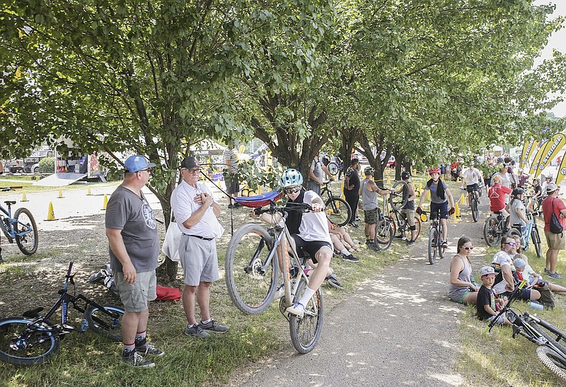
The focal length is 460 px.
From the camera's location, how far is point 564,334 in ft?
18.1

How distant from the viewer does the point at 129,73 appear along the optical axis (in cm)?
612

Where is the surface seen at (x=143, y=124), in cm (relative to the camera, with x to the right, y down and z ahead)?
(-190, -93, 625)

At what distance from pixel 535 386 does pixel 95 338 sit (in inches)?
184

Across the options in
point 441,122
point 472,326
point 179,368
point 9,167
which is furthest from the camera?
point 9,167

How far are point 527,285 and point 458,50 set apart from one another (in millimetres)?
4892

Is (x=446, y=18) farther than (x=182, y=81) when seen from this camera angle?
Yes

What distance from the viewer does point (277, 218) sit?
15.4 ft

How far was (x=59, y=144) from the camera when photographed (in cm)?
623

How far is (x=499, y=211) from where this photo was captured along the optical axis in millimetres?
12039

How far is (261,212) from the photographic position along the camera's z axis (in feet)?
14.9

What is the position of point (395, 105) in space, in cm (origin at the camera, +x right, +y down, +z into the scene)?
(201, -157, 822)

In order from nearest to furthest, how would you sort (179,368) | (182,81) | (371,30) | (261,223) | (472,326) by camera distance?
(179,368) < (182,81) < (472,326) < (371,30) < (261,223)

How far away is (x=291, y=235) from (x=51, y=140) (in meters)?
3.56

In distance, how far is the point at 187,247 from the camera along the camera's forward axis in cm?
505

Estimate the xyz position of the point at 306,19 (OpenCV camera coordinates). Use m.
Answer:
(0.31, -2.26, 5.95)

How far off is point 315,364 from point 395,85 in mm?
5478

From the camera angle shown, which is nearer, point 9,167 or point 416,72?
point 416,72

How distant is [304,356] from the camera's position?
5074 millimetres

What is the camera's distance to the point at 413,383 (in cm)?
454

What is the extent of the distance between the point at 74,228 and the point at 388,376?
30.5 feet

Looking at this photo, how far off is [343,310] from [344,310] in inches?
1.7

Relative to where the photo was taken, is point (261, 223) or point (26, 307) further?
point (261, 223)
